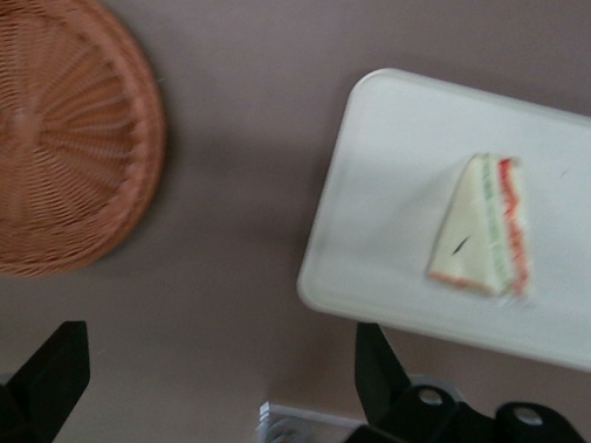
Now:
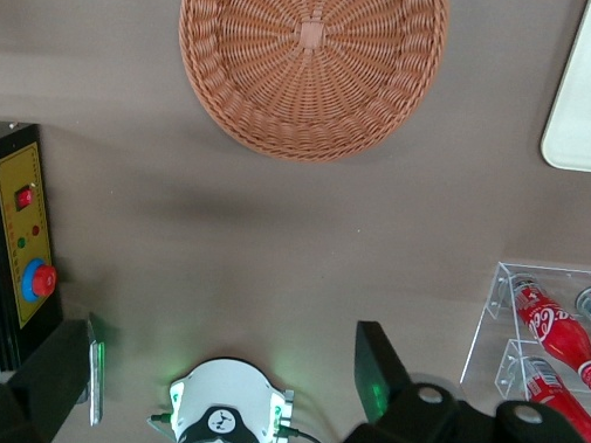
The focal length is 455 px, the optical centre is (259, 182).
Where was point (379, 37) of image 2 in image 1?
[107, 141]
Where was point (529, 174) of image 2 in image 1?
[292, 311]
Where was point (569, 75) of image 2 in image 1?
[328, 206]
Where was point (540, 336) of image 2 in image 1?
out of view
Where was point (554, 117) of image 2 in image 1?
[314, 251]
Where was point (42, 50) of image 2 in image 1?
out of view
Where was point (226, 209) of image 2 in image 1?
out of view
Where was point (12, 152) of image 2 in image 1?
out of view
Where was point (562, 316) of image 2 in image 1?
out of view
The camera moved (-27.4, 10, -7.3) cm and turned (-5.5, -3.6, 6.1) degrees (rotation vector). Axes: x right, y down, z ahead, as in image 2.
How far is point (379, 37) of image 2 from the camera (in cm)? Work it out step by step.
In image 1: (107, 141)
Lens distortion: small
Corrected for the turn = (107, 141) rotated by (5.5, 3.6, -6.1) degrees = (131, 113)
Parallax in x = 131 − 379 = -248 px
Pixels from centre = 131 − 259 = -128 px
Depth = (focal length × move right − pixels from centre × move ahead) / parallax = (455 × (-27.4) − (-128) × (-7.3)) / (-248) = (-12467 − 934.4) / (-248) = -13401.4 / (-248) = 54.0 cm
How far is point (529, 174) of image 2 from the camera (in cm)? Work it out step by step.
In image 1: (292, 311)
Lens distortion: small
Corrected for the turn = (292, 311) rotated by (5.5, 3.6, -6.1) degrees = (331, 260)
Parallax in x = 331 − 529 = -198 px
Pixels from centre = 331 − 259 = 72 px
Depth = (focal length × move right − pixels from centre × move ahead) / parallax = (455 × (-27.4) − 72 × (-7.3)) / (-198) = (-12467 − (-525.6)) / (-198) = -11941.4 / (-198) = 60.3 cm
